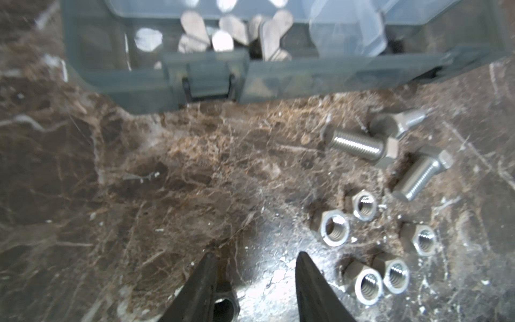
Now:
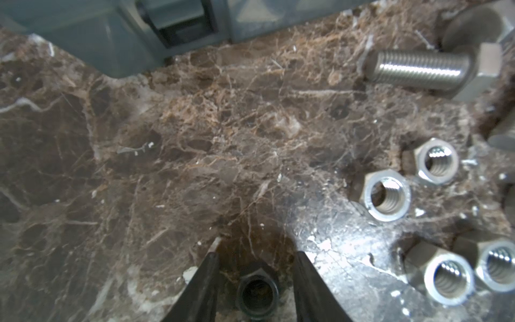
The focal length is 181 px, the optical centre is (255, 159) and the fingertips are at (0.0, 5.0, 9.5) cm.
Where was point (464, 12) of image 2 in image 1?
[381, 113]
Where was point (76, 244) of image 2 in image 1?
[65, 266]
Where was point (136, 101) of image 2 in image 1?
[147, 134]
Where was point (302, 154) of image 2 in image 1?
[280, 192]
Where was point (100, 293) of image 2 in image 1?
[86, 316]
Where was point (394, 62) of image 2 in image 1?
[343, 137]
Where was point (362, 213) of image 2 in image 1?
[318, 240]
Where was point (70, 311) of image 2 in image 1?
out of view
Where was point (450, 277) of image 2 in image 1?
[370, 285]
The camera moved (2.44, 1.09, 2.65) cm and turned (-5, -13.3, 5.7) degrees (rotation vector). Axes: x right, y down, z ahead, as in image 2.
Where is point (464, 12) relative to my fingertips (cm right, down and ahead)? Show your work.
In image 1: (381, 113)
Lens distortion: small, but non-square pixels can throw off triangulation
Depth ≈ 9.2 cm
Right of the camera ≈ 10.7 cm
Down from the camera ≈ -7.0 cm
From the fingertips = (right, down, depth) - fingertips = (10.7, -7.0, 9.2) - (0.0, 5.0, 9.5) = (10.7, -12.0, -0.3) cm
If I closed now, would that point be between the fingertips? no
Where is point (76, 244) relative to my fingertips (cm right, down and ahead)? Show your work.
In image 1: (65, 266)
Lens distortion: small
Without the rotation = (65, 266) rotated by (5, 13.3, -5.7) degrees = (150, 243)
Parallax in x = 150 - 76 = 74 px
Pixels from centre = 150 - 255 = -105 px
Depth = (focal length * move right - pixels from centre * move ahead) / parallax = (181 * 2.44 - (-105) * 2.65) / 74 = (441.64 - (-278.25)) / 74 = 719.89 / 74 = 9.7 cm
Right of the camera ≈ -9.7 cm
Down from the camera ≈ 4.3 cm
From the fingertips = (right, down, depth) - fingertips = (-9.7, 4.3, 9.7) - (0.0, 5.0, 9.5) = (-9.7, -0.7, 0.2) cm
If I closed now, would that point be between the fingertips? no
